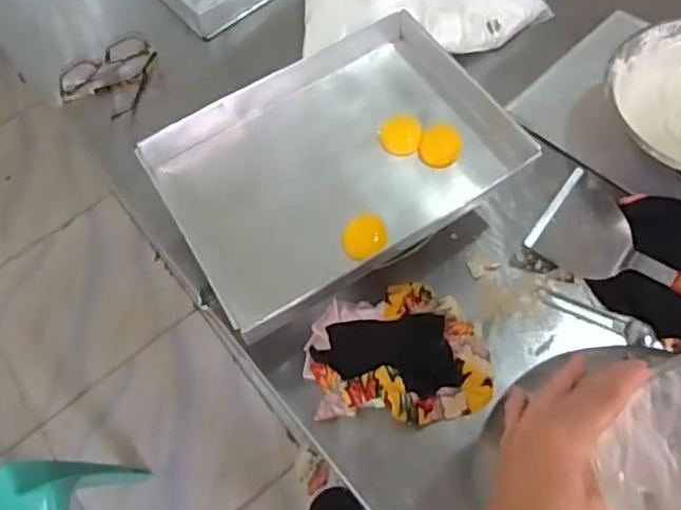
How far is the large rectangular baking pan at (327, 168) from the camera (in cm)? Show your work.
Edge pixels: (189, 250), (474, 79)
True size ≈ 34.6 cm
Apparent size = sqrt((474 - 189)^2 + (250 - 79)^2) = 332 px
Focal length ≈ 630 px
Distance = focal length * true size / apparent size = 630 * 34.6 / 332 = 65.7 cm
